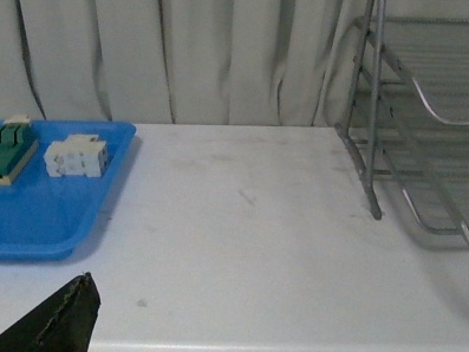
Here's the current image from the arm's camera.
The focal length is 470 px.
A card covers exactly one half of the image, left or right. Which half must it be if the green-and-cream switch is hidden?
Left.
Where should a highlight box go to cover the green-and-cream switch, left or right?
Left.
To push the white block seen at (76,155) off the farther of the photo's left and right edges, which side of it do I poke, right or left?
Left.
